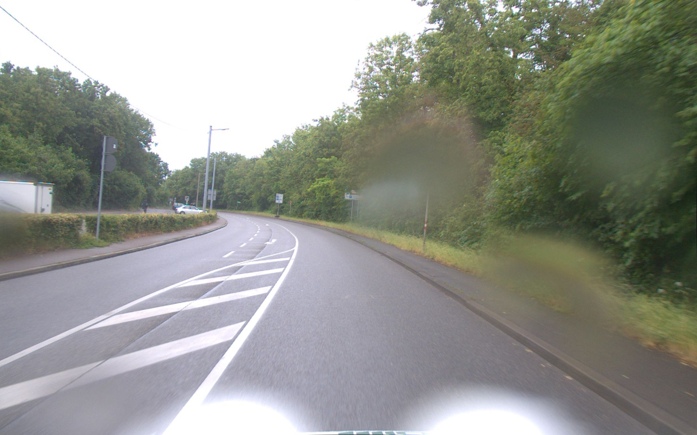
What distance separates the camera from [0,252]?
47.0ft

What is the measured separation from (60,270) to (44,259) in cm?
142

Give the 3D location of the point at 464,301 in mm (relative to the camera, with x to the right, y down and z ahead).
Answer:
(1960, 1486, 10441)

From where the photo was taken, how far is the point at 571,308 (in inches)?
355

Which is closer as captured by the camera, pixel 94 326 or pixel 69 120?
pixel 94 326

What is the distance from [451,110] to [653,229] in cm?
1789

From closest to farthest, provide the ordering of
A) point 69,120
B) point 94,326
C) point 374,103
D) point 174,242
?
point 94,326
point 174,242
point 374,103
point 69,120

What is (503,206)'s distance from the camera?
16.6 m

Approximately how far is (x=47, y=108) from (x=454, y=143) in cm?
5179

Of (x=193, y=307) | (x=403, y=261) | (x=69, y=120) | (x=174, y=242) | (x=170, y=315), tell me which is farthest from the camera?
(x=69, y=120)

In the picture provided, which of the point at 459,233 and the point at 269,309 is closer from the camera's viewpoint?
the point at 269,309

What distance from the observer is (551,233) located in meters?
15.6

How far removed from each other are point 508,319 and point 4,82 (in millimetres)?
76458

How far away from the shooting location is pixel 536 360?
6.33m

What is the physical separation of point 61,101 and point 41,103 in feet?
7.04

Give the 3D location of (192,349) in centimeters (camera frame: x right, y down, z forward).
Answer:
(-182, 146, 659)

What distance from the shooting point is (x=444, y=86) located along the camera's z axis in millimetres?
32807

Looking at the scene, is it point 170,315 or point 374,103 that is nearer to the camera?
point 170,315

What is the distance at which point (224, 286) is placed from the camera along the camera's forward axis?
38.5ft

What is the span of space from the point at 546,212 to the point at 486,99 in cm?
1197

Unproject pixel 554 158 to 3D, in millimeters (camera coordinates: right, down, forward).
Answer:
(4340, -1147, 12681)

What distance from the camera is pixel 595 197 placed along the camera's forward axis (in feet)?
41.4

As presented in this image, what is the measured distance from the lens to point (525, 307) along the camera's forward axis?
368 inches
